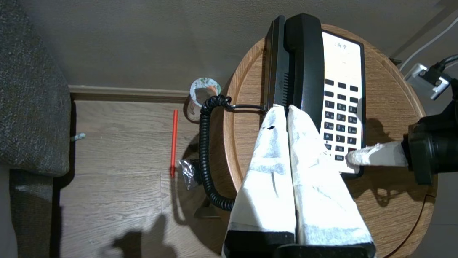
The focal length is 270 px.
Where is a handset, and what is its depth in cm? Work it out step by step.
Position in the image: (303, 44)
Endpoints: (289, 73), (324, 71)
Size in the image = sqrt((324 - 289)**2 + (73 - 71)**2) = 35 px
Real size ~ 4.4 cm
Distance = focal length * real size / size in the image = 270 * 4.4 / 35 = 33.9 cm
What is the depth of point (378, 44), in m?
0.727
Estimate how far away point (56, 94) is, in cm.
58.2
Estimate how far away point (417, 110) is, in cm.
51.2
